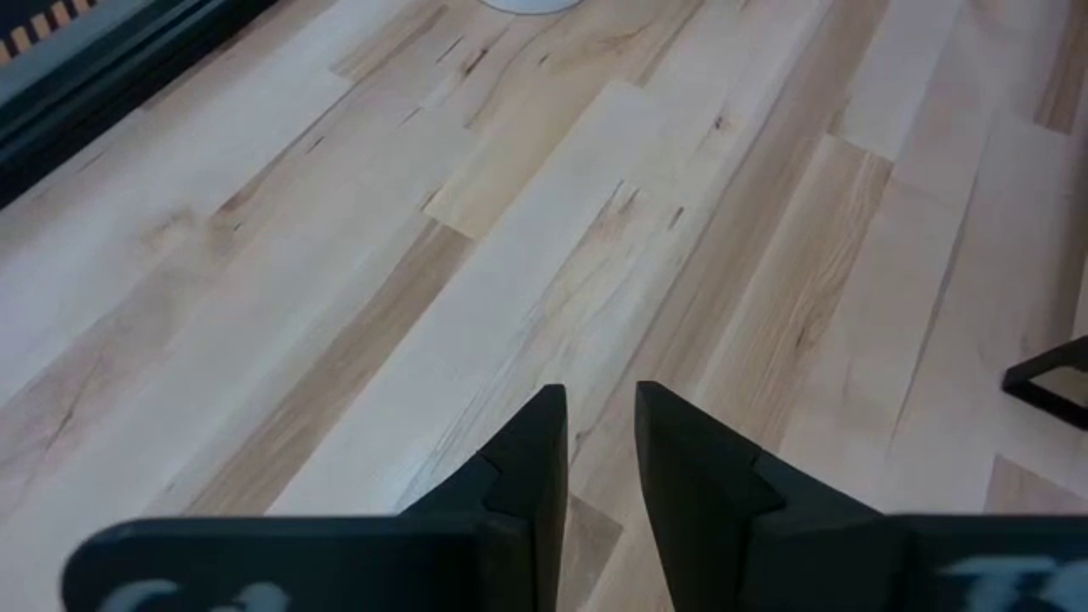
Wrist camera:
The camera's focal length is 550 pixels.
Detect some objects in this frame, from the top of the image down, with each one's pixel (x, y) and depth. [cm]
- black metal bracket: [75, 84], 30.9 cm
- black metal bracket: [1019, 381], 25.5 cm

